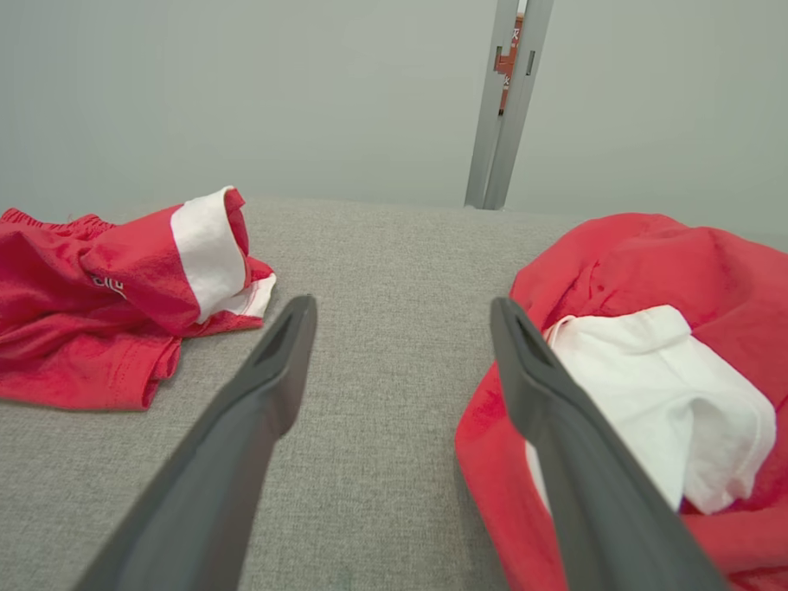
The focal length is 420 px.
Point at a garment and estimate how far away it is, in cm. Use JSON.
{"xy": [688, 413], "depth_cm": 14.4}
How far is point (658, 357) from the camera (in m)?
0.199
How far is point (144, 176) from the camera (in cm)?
72.4
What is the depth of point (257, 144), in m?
0.701
